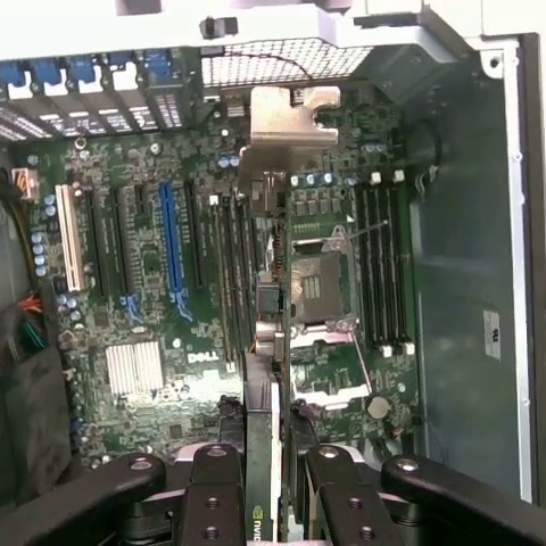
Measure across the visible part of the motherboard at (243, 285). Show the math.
Real size: about 30.7 cm
Opposite edges: (55, 315), (409, 259)
Size in pixels = sqrt((409 - 55)^2 + (315 - 259)^2) = 358 px
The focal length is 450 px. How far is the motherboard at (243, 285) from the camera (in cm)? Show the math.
Distance = focal length * real size / size in pixels = 450 * 30.7 / 358 = 38.6 cm
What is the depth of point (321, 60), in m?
0.292
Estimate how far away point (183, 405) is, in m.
0.391
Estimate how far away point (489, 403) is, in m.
0.287
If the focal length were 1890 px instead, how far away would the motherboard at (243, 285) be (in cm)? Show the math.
Distance = focal length * real size / size in pixels = 1890 * 30.7 / 358 = 162.1 cm
